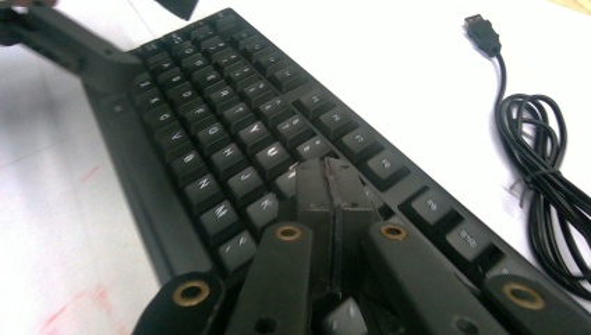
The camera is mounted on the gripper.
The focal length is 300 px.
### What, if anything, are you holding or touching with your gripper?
My gripper is over the keyboard and doesn't appear to be holding anything, though I can't tell whether it is touching the keys.

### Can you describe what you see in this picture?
A black keyboard lies at an angle on a white surface with faint red marks, with a coiled black USB cable to its right and dark gripper fingers in the foreground, while another dark object reaches in at the upper left.

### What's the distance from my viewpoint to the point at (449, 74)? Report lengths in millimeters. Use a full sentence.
The distance between the camera and the point at (449, 74) comes out to 214 mm.

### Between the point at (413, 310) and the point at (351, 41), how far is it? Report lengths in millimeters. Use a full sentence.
distance from the point at (351, 41) to the point at (413, 310) is roughly 229 mm

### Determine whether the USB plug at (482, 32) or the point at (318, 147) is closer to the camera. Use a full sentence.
When the USB plug at (482, 32) and the point at (318, 147) are compared by distance to the camera, the closer is the point at (318, 147).

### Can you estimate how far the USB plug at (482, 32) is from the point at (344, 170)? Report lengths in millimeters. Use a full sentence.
The real-world distance between the point at (344, 170) and the USB plug at (482, 32) is approximately 206 mm.

